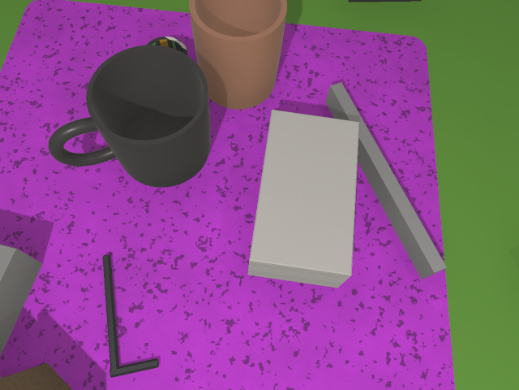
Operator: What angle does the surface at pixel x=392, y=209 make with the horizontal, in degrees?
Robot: Approx. 90°.
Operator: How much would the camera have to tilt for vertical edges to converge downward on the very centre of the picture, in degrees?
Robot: Approx. 23°.
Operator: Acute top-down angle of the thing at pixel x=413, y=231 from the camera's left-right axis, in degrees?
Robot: Approx. 68°.
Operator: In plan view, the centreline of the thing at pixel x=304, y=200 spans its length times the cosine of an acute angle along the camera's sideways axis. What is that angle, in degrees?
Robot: Approx. 82°.
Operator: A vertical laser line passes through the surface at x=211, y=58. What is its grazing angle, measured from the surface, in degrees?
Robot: Approx. 1°.
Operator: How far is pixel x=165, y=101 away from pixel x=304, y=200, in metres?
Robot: Approx. 0.151 m.
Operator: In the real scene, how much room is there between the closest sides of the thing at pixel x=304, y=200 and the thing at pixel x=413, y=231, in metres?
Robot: Approx. 0.004 m.
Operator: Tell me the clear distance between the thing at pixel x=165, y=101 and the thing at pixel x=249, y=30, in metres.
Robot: Approx. 0.017 m.
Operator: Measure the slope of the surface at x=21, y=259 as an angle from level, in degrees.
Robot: Approx. 90°.
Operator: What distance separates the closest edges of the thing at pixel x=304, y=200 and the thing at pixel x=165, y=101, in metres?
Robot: Approx. 0.044 m.
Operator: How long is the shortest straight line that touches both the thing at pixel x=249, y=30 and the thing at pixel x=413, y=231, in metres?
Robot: Approx. 0.047 m.
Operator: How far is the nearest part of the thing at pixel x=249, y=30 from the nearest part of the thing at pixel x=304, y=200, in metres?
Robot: Approx. 0.033 m.
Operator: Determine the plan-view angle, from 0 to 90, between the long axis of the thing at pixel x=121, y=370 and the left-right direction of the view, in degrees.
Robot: Approx. 78°.
